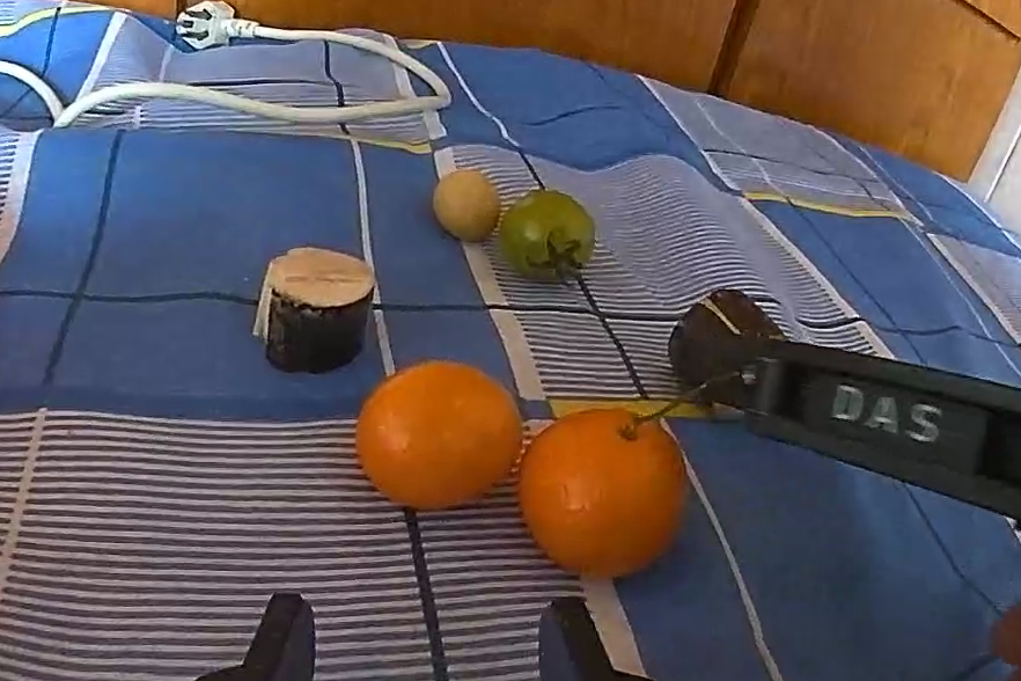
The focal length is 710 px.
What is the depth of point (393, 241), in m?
0.244
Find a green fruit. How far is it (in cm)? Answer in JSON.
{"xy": [548, 233], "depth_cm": 23.0}
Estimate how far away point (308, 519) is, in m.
0.158
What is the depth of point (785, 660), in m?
0.147
